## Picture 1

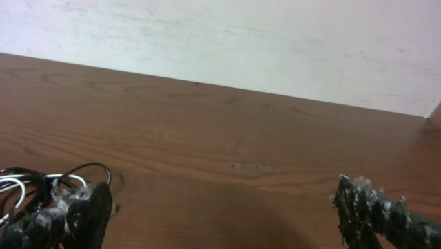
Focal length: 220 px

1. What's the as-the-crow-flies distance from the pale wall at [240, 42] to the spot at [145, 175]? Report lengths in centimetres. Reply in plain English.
Best guess: 39.2 centimetres.
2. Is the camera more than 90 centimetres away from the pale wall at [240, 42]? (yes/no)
No
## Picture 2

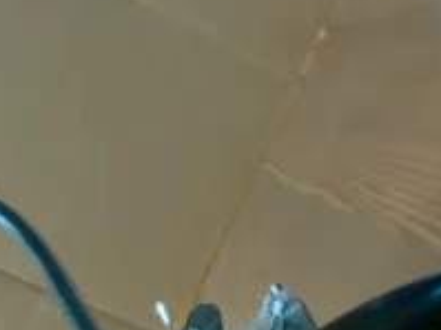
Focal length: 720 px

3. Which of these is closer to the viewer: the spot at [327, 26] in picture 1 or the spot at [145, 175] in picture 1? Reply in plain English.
The spot at [145, 175] in picture 1 is nearer the lens.
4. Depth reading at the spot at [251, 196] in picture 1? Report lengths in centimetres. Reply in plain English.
Its depth is about 30.6 centimetres.
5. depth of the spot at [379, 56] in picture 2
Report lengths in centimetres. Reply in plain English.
I'd say 79.0 centimetres.
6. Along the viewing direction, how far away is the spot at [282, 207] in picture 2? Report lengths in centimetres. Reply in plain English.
Depth: 84.2 centimetres.
